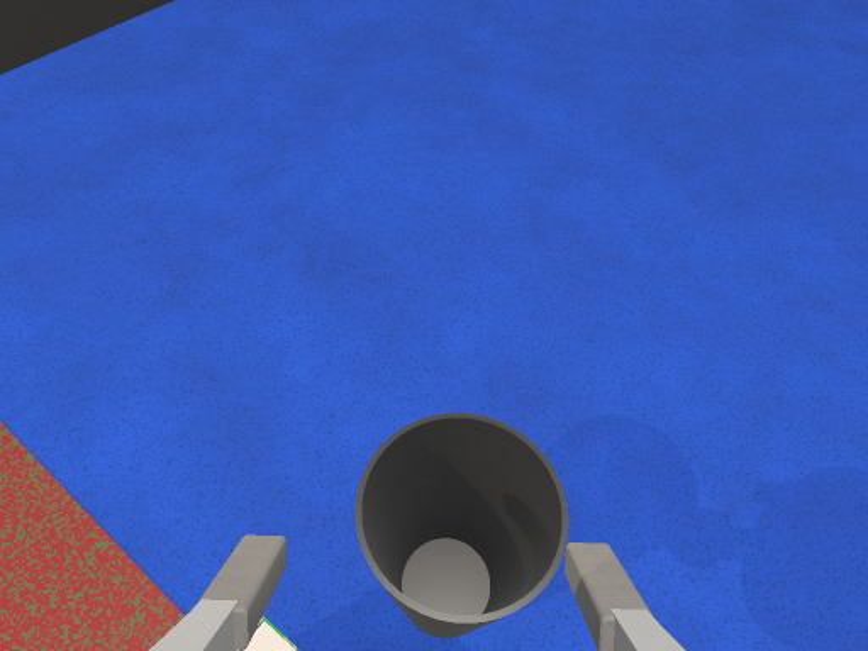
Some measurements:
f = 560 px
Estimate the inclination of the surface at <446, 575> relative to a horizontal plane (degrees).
0°
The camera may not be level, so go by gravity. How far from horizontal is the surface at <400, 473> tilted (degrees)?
82°
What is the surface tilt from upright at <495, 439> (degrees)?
7°
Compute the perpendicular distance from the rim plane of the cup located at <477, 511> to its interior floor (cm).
8.3 cm
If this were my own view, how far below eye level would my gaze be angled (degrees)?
51°
